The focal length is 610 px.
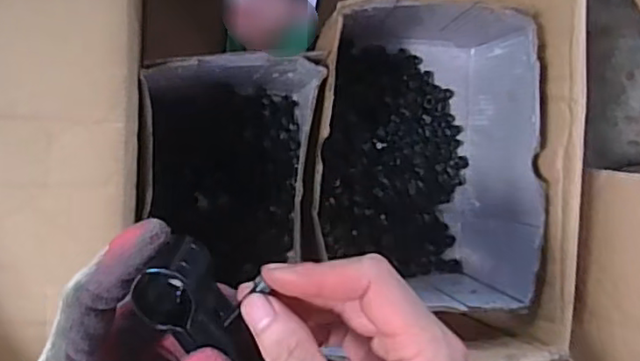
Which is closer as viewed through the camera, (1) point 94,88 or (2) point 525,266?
(1) point 94,88

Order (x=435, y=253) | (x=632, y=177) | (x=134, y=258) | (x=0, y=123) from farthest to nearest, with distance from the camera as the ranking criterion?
(x=435, y=253)
(x=632, y=177)
(x=0, y=123)
(x=134, y=258)

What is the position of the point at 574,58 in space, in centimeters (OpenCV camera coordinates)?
(16.8, -8.3, 43.0)

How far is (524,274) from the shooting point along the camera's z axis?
0.446 m

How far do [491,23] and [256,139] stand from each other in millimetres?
192

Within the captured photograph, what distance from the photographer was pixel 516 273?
45.7 centimetres

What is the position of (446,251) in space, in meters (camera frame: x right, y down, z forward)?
(0.103, 0.059, 0.532)

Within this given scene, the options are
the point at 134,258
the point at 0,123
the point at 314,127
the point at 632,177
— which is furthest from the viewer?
the point at 632,177

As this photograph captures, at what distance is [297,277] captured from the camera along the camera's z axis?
0.870 feet

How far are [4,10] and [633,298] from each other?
0.463 metres

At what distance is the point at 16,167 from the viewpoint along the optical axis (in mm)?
327

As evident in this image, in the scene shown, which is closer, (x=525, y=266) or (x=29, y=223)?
(x=29, y=223)

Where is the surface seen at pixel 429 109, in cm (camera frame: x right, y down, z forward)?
(8.8, -5.9, 51.2)

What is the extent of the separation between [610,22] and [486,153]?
0.196m

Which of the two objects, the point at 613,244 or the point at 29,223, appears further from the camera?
the point at 613,244

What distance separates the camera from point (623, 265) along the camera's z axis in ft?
1.565

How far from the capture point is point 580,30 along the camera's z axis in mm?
428

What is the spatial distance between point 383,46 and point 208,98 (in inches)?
6.04

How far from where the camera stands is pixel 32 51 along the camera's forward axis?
32.6cm

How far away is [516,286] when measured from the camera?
45.6 cm

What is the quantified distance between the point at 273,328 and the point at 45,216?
0.515ft

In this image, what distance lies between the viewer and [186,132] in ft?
1.551
